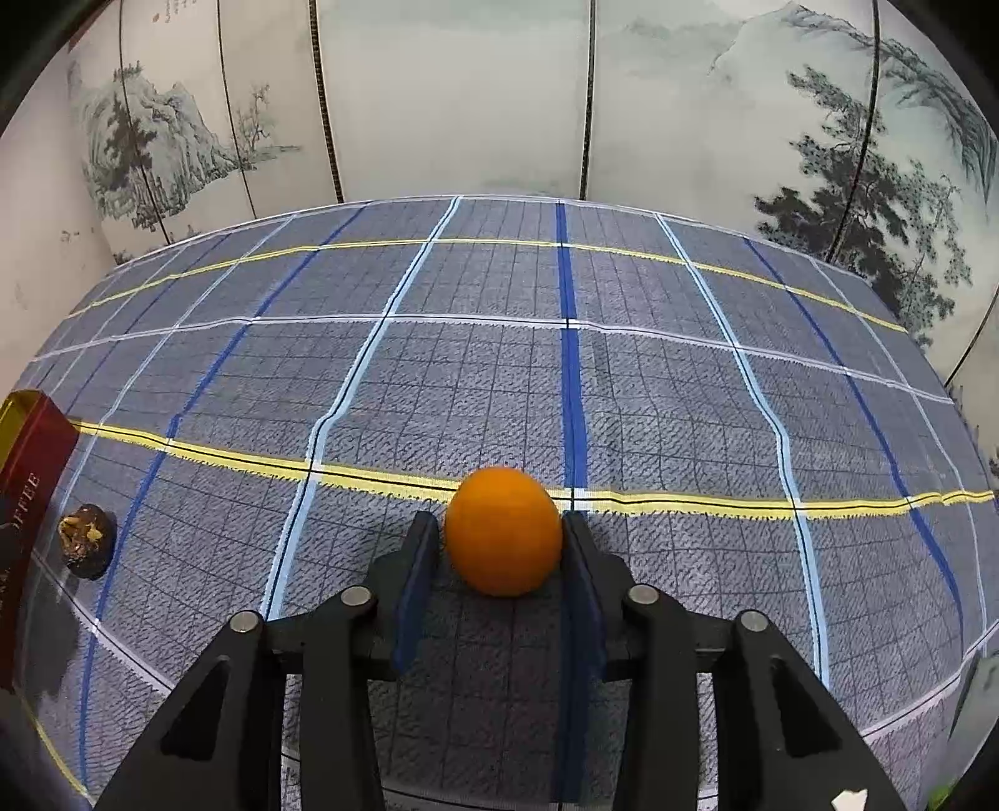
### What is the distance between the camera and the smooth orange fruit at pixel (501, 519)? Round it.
It's 10 cm away.

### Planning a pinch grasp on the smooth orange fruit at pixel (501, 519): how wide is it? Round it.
Probably around 3 cm.

